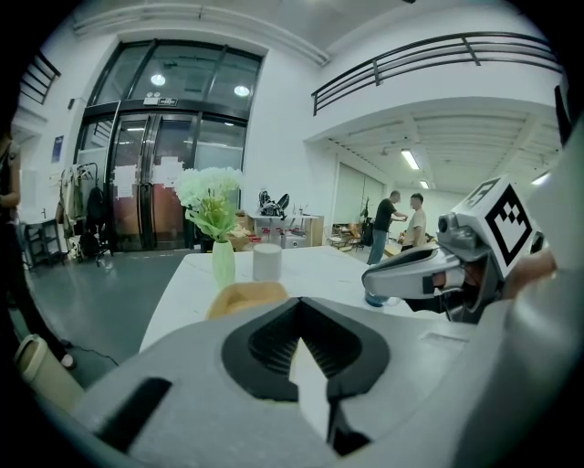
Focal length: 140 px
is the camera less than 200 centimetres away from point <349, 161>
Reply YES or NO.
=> NO
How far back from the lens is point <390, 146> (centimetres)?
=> Approximately 261.6 centimetres
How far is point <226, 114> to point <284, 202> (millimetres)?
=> Approximately 2117 millimetres
